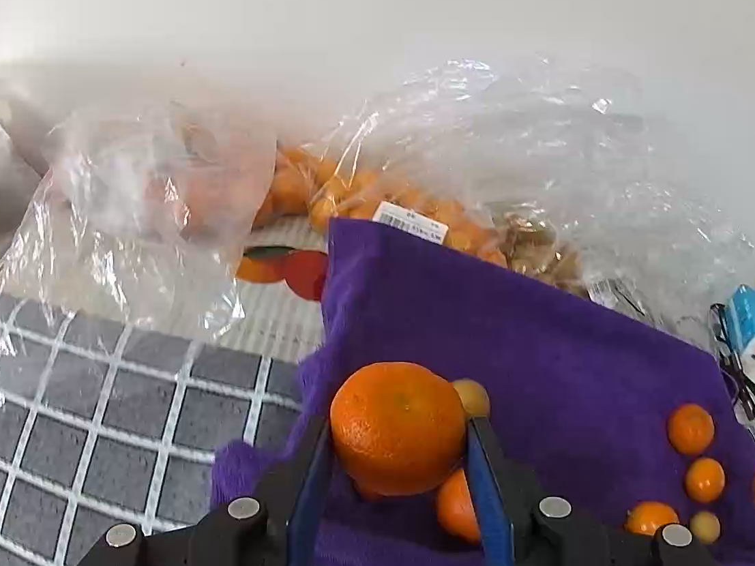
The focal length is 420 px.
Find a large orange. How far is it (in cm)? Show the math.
Position in the image: (398, 438)
Edge pixels: (331, 429), (465, 429)
Size in pixels = 465 - 331 = 134 px
Actual size ≈ 3.6 cm
Depth = focal length × actual size / size in pixels = 420 × 3.6 / 134 = 11.3 cm
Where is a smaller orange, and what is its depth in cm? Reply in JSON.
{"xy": [457, 504], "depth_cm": 17.1}
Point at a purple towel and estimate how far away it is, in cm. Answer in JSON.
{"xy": [541, 339], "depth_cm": 30.2}
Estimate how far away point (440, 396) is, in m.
0.11
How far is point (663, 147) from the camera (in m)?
0.35
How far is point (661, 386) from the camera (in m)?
0.31
